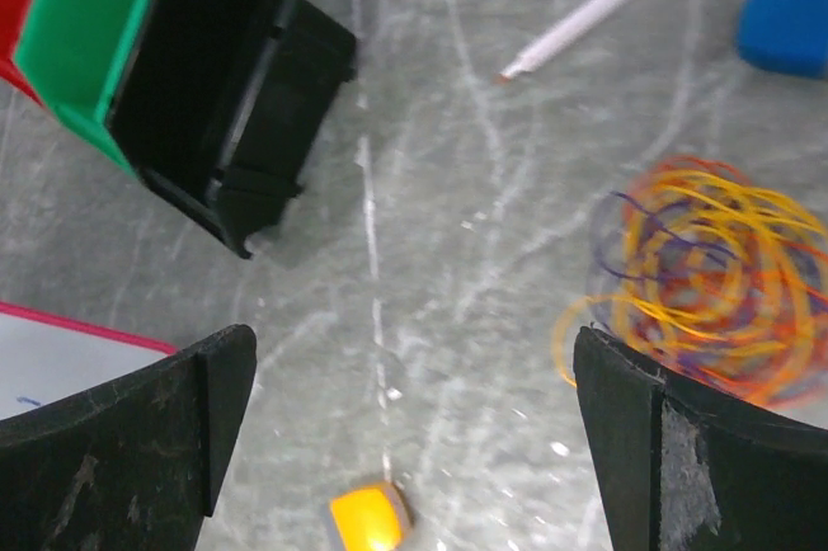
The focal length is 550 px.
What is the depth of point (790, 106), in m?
0.277
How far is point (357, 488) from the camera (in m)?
0.378
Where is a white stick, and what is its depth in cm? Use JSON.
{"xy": [587, 13], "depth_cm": 31.3}
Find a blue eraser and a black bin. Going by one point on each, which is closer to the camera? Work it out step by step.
Blue eraser: pixel (795, 9), depth ≈ 25.9 cm
Black bin: pixel (272, 57), depth ≈ 31.5 cm
Depths: 25.9 < 31.5
Closer to the camera: blue eraser
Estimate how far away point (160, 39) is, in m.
0.370
